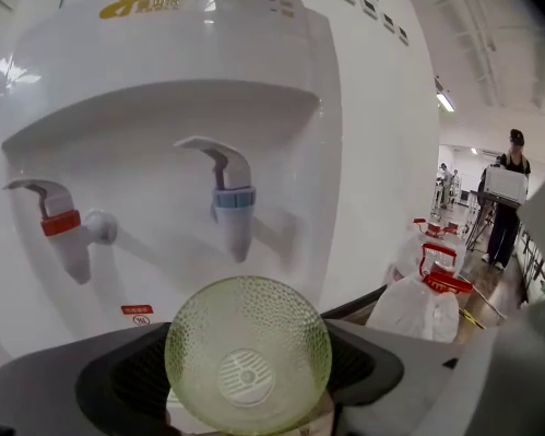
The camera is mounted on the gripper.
| the cup @ (249, 355) z-depth (centimeters) | 8.1 |
| range to the surface at (322, 218) (centimeters) | 15.0 |
| depth to the surface at (375, 152) (centimeters) | 55.5 |
| the surface at (102, 161) distance from viewpoint (centimeters) | 8.3 |
| depth excess of the surface at (149, 281) over the surface at (218, 321) (centimeters) | 3.1 |
